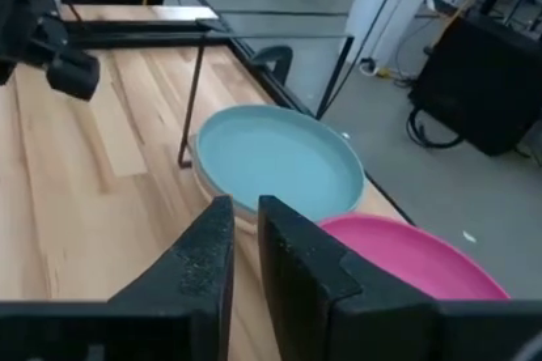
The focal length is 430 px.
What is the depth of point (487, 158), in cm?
236.0
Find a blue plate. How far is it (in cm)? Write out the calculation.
Location: (271, 153)
Endpoints: (196, 150), (362, 172)
Span in pixels = √((362 - 196)² + (172 - 150)²) = 167 px
Actual span ≈ 19.0 cm
Depth = focal length × actual span / span in pixels = 430 × 19.0 / 167 = 48.9 cm
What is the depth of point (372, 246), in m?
0.394
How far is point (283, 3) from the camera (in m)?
3.601
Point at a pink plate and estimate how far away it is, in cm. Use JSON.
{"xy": [397, 246], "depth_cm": 39.7}
